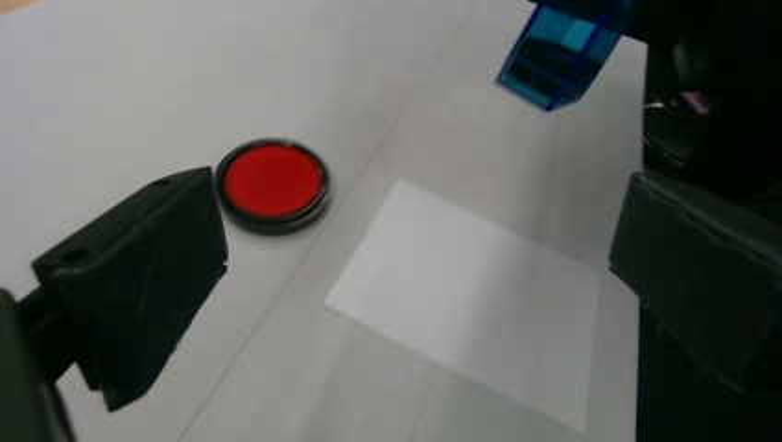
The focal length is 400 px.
estimated depth of the white paper sheet: 23.7 cm
the white paper sheet longest dimension: 14.8 cm
